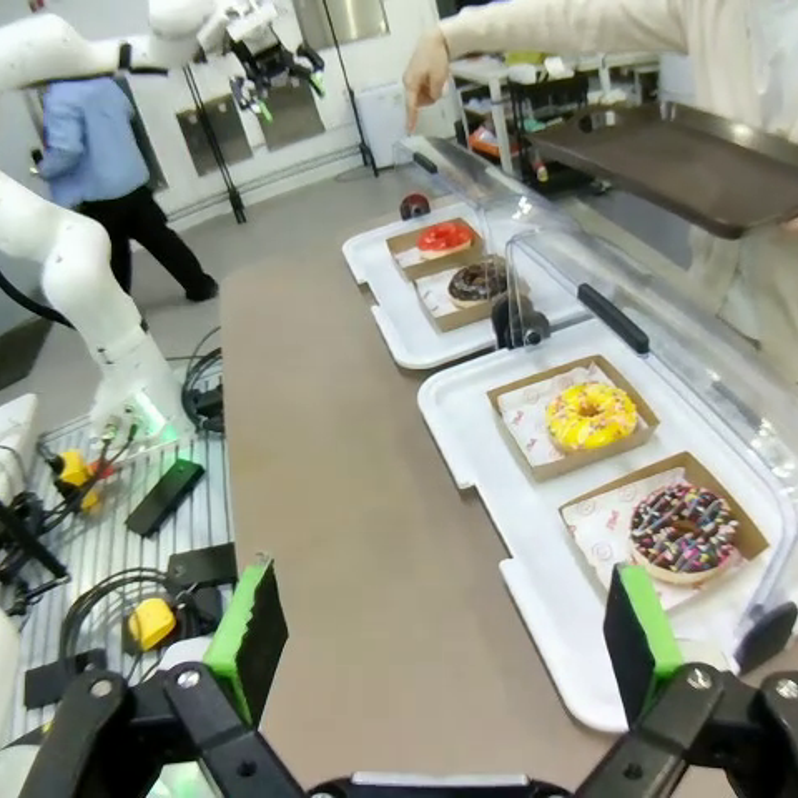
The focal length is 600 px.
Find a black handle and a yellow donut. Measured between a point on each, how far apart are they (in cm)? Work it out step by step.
Black handle: pixel (591, 298), depth ≈ 45.8 cm
Yellow donut: pixel (591, 416), depth ≈ 59.3 cm
Gap in the image plane ≈ 10.2 cm
Depth gap = 59.3 − 45.8 = 13.5 cm
Distance = √(gap in the image plane² + depth gap²) = √(10.2² + 13.5²) = 16.9 cm
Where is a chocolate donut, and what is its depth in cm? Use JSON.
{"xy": [684, 527], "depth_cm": 46.1}
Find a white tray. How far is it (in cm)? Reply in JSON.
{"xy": [561, 607], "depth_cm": 47.0}
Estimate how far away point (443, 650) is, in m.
0.476
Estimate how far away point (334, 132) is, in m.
3.829
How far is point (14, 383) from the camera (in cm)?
298.0
